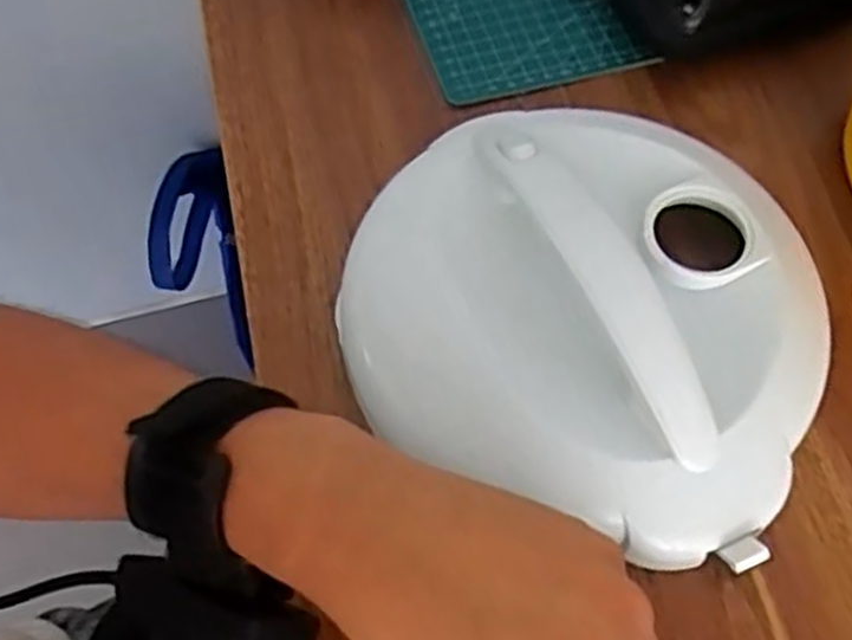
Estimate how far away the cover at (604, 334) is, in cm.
38.5
